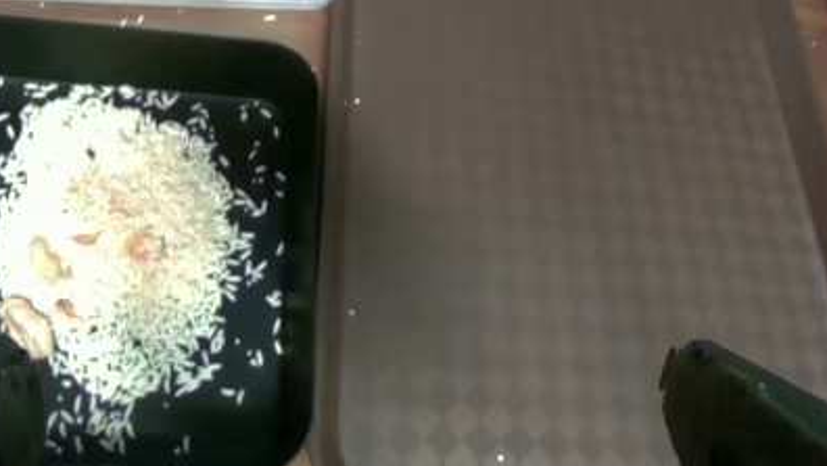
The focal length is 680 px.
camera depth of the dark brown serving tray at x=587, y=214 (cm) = 36.0
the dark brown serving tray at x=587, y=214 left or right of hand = right
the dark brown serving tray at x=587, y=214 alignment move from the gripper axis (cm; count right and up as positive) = (12.6, -12.1)
